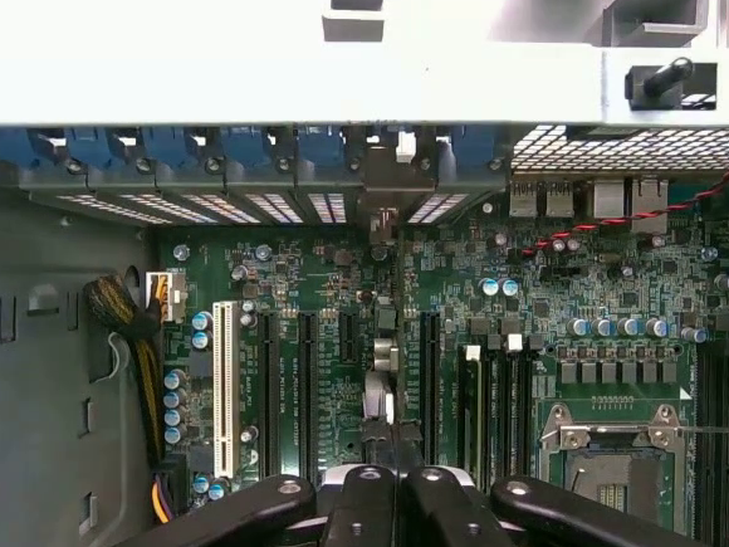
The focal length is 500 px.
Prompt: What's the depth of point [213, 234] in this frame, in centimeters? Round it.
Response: Point [213, 234] sits about 25 cm away.

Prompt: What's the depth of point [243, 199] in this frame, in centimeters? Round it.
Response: Point [243, 199] sits about 17 cm away.

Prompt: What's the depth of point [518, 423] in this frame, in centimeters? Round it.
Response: Point [518, 423] sits about 25 cm away.

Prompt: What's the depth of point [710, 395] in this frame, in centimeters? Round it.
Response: Point [710, 395] sits about 25 cm away.

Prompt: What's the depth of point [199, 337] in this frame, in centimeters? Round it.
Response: Point [199, 337] sits about 24 cm away.

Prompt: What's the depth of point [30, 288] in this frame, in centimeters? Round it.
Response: Point [30, 288] sits about 16 cm away.

